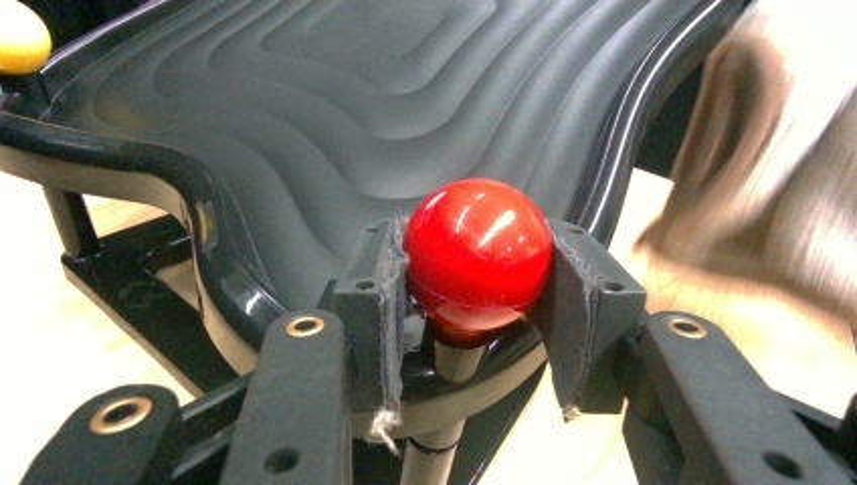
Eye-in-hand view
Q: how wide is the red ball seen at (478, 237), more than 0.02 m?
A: yes
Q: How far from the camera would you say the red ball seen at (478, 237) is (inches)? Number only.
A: 3.4
